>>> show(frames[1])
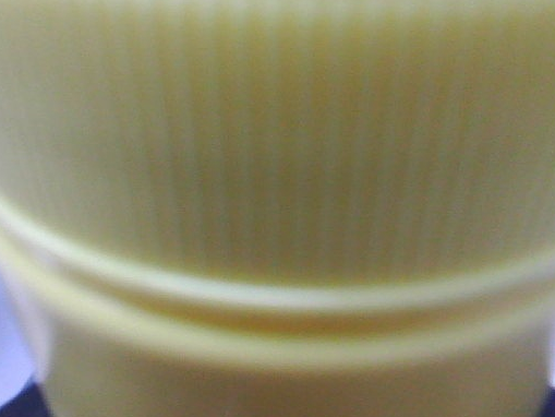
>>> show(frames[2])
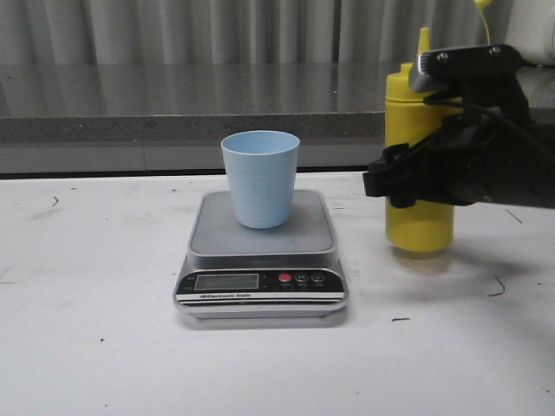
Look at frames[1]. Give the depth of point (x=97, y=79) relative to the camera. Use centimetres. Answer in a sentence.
In camera coordinates, point (x=97, y=79) has a depth of 6.2 cm.
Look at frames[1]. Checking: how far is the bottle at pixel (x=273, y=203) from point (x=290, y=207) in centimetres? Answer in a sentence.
The bottle at pixel (x=273, y=203) and point (x=290, y=207) are 0.2 cm apart.
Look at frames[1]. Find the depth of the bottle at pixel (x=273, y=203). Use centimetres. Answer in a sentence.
The camera's distance to the bottle at pixel (x=273, y=203) comes out to 6.2 cm.
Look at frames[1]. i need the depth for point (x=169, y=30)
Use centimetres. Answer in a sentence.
The camera's distance to point (x=169, y=30) comes out to 5.9 cm.
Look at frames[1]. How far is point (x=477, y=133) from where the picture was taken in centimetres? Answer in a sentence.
Point (x=477, y=133) sits 6.2 cm from the camera.
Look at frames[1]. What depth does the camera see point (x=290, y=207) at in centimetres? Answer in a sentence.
In camera coordinates, point (x=290, y=207) has a depth of 6.2 cm.
